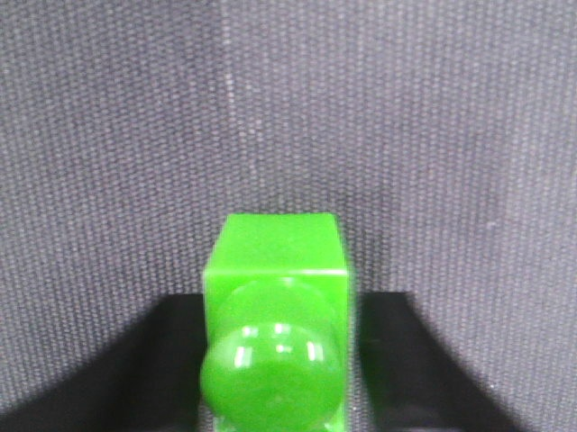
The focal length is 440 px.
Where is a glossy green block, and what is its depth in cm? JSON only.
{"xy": [277, 276], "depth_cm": 8.7}
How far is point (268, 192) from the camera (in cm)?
12.4
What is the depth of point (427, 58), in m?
0.110
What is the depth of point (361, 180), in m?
0.121
